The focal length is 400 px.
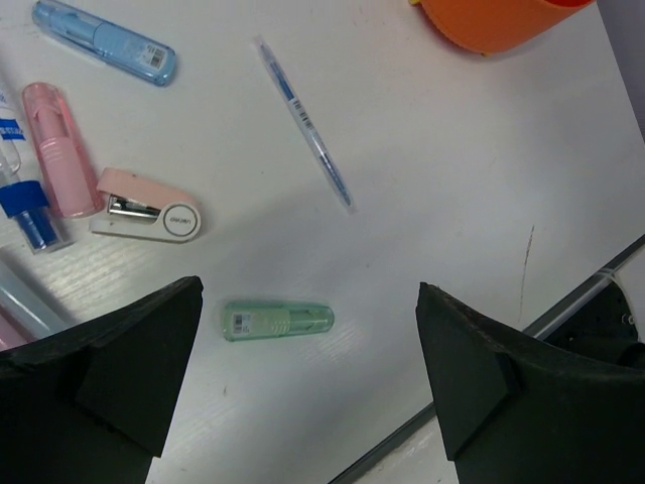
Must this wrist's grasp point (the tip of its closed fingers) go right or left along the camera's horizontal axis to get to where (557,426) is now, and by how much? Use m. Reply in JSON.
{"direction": "right", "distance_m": 0.042}

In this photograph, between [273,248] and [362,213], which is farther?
[362,213]

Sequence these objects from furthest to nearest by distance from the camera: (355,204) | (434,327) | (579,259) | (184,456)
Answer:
(579,259) → (355,204) → (184,456) → (434,327)

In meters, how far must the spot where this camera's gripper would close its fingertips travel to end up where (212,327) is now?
0.155

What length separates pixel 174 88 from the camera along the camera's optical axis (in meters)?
0.277

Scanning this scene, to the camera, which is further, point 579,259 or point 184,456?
point 579,259

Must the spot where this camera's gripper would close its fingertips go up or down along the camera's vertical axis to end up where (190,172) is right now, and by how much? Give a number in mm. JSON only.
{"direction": "up", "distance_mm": 68}

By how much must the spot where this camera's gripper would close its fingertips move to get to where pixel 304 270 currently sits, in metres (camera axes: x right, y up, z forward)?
(-0.008, -0.003, 0.157)

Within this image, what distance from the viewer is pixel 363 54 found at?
1.093 ft

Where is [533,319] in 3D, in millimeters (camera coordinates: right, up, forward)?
(211, -73, 392)

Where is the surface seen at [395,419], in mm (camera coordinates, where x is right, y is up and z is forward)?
(61, -146, 331)

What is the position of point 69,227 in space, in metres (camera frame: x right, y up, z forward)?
(-0.162, 0.012, 0.251)

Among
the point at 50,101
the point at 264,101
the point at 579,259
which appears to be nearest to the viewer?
the point at 50,101

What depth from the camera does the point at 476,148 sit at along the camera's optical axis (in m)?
0.373

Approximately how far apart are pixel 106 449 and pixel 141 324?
0.096 feet

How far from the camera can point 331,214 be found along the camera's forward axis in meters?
0.317

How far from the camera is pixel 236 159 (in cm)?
29.1

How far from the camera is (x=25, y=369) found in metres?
0.065

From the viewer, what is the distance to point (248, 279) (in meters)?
0.291

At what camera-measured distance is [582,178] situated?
1.398 feet

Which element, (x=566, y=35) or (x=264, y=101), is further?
(x=566, y=35)

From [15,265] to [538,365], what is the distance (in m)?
0.282

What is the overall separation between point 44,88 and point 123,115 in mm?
45

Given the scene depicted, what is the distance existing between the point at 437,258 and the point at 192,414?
0.234 metres

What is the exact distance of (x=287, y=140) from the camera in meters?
0.306

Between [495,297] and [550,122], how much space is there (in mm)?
198

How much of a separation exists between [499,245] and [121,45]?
0.351m
